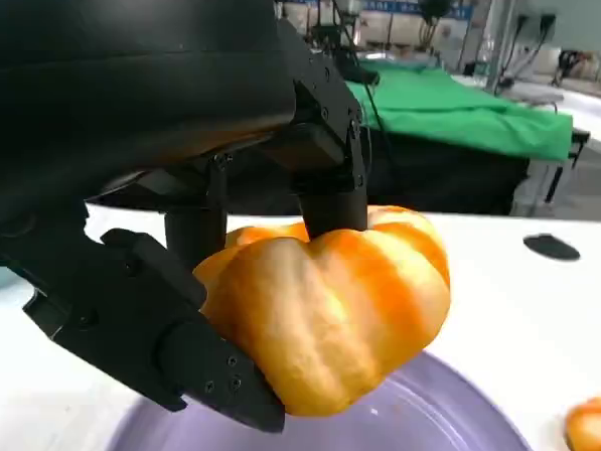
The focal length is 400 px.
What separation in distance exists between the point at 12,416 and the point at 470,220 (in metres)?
0.481

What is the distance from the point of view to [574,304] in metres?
0.349

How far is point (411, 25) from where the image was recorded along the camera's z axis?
3.073m

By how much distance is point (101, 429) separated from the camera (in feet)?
0.680

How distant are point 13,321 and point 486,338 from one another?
34.4 cm

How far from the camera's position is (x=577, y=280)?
386 millimetres

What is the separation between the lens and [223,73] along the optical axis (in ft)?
0.237

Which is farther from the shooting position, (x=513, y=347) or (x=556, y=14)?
(x=556, y=14)

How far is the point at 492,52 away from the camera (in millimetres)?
1150

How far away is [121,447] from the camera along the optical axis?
0.178 meters

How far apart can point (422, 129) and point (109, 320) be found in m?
0.637

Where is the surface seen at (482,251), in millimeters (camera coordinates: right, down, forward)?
(198, 28, 429)

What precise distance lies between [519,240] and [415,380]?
30.2 centimetres

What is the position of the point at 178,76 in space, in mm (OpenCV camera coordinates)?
(-20, -25, 65)

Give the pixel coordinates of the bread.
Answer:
(328, 304)

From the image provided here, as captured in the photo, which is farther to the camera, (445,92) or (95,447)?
(445,92)

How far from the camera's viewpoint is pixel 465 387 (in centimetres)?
22.1

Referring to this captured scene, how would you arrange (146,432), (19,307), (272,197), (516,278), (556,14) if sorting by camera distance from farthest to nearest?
(556,14), (272,197), (516,278), (19,307), (146,432)
